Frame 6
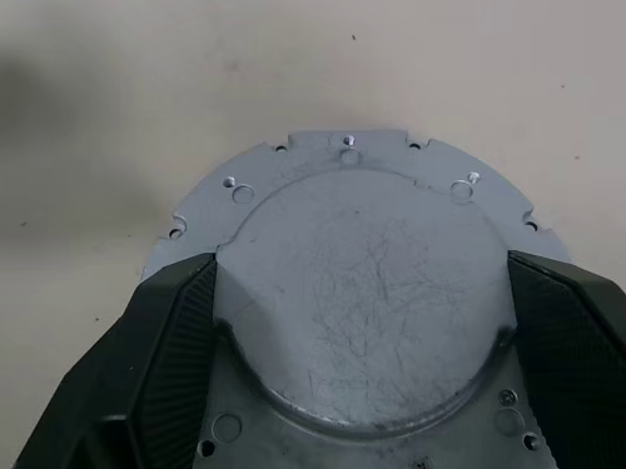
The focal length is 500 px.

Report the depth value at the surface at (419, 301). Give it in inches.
3.6 in
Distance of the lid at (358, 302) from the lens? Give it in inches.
3.6 in
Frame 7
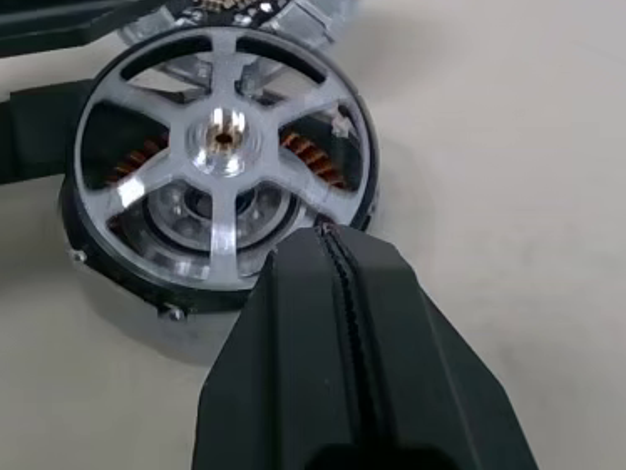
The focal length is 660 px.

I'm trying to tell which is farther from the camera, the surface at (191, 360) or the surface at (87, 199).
the surface at (191, 360)
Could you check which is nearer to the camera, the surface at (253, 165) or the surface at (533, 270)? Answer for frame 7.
the surface at (253, 165)
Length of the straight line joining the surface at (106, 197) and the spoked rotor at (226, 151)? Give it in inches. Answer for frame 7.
1.3 in
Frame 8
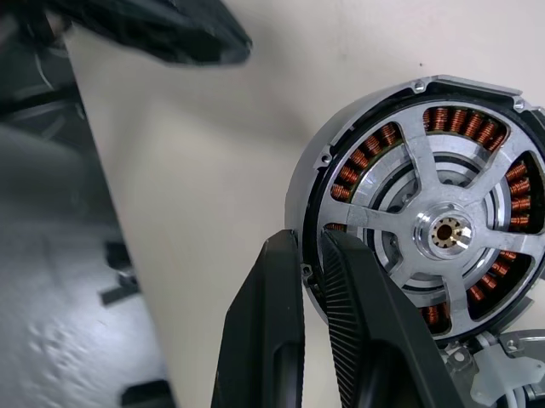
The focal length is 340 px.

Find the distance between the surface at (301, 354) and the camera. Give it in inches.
2.3 in
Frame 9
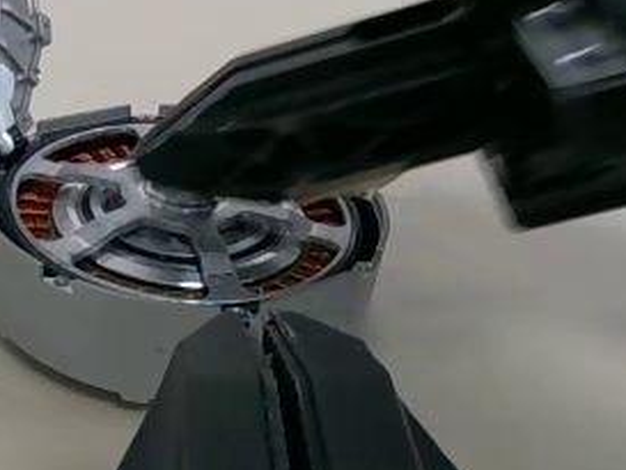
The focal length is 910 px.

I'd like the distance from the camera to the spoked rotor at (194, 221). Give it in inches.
7.7 in
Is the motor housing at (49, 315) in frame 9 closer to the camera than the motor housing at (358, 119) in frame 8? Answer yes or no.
no
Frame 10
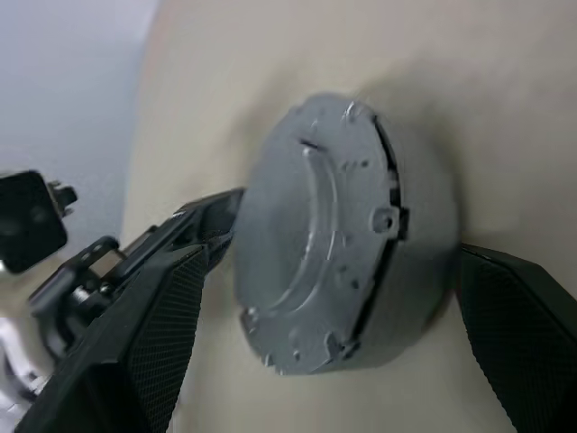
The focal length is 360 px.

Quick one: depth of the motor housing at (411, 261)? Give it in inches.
3.3 in
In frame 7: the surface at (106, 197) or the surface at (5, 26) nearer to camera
the surface at (5, 26)
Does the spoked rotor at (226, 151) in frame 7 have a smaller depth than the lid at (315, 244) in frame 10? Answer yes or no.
no
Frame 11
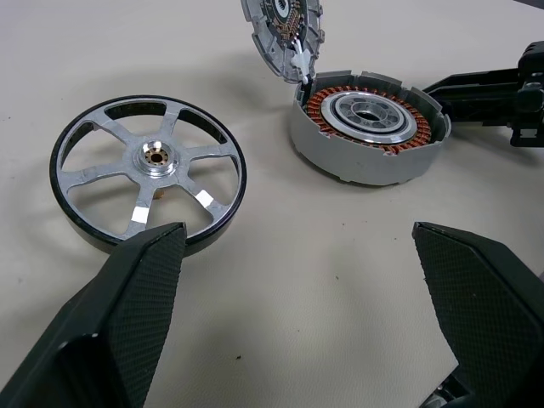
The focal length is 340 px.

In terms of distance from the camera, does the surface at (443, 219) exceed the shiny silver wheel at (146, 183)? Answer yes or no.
yes
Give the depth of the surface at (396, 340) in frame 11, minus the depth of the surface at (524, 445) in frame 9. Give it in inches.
-2.5 in
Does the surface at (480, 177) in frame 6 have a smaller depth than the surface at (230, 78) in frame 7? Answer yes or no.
yes
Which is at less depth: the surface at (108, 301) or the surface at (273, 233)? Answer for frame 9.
the surface at (108, 301)
